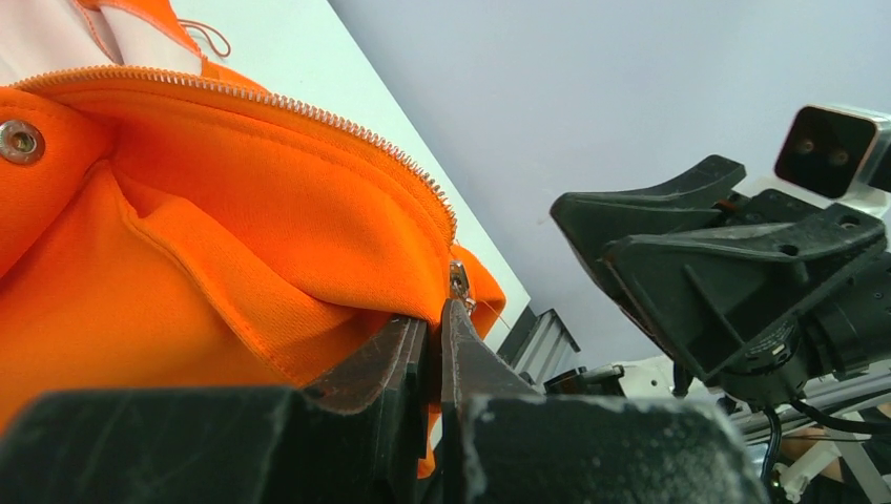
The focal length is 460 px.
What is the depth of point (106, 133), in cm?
13.6
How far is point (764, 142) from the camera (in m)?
0.63
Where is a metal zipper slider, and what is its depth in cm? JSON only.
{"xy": [459, 284], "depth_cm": 14.8}
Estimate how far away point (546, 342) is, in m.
0.76
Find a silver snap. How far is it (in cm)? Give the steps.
Location: (23, 146)
Edge pixels: (22, 121), (22, 164)
Size in the image = 164 - 121 = 43 px
Real size ≈ 1.2 cm
Distance from the camera = focal length * real size / size in the image = 460 * 1.2 / 43 = 12.8 cm
